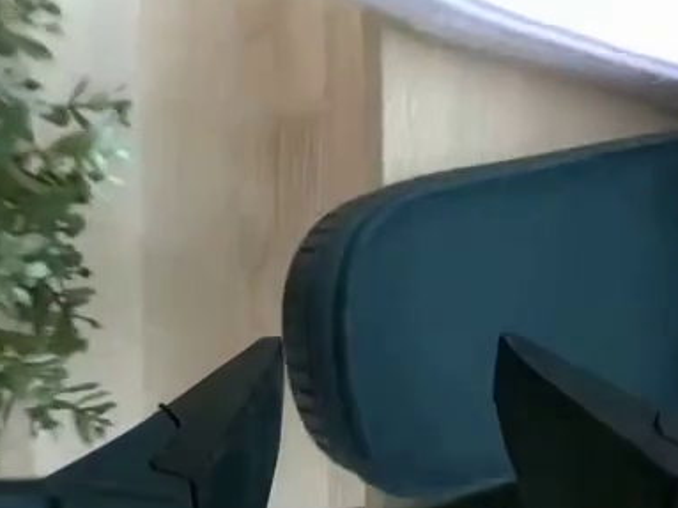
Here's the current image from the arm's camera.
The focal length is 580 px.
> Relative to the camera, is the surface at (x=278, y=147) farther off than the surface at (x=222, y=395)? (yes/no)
yes
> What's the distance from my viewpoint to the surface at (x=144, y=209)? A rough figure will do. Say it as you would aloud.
two hundred seventy-five millimetres
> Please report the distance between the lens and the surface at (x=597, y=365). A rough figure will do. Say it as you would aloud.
one hundred fifty-seven millimetres
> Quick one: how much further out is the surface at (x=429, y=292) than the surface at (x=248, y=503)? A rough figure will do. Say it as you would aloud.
fifty-seven millimetres
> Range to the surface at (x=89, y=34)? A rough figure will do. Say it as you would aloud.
two hundred sixty-four millimetres
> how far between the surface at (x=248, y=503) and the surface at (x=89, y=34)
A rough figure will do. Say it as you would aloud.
two hundred fifty-two millimetres
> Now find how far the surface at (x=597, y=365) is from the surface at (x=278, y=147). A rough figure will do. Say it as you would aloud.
one hundred ninety-seven millimetres
